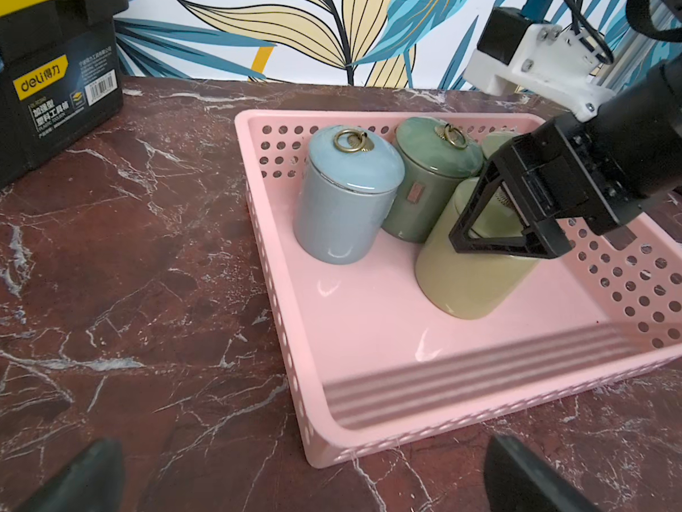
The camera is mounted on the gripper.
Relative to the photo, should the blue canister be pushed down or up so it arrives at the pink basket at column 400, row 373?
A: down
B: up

A

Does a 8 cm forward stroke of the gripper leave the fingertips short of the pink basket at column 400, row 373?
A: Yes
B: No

A

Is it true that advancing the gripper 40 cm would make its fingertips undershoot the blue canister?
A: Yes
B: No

B

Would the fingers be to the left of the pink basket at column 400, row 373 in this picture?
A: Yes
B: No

A

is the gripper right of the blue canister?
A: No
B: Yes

A

